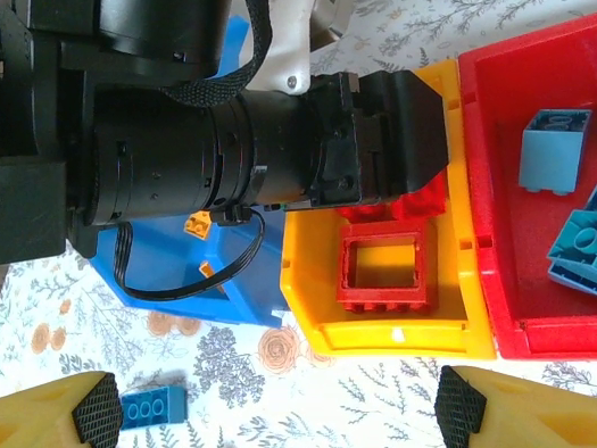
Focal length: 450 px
- If the square red plastic brick near 381,293 is moved to line up with the still gripper, must that move be to the right?
A) No
B) Yes
- A
- With the square red plastic brick near 381,293 as the reference, is the blue brick near 554,140 to its left or right in the image?
A) right
B) left
- A
- On screen, must the blue brick near 554,140 move down or up to reach the square red plastic brick near 381,293?
A) down
B) up
- A
- Is 80 millimeters of forward travel enough to carry the fingertips beyond the point where they line up with the square red plastic brick near 381,293?
A) No
B) Yes
- A
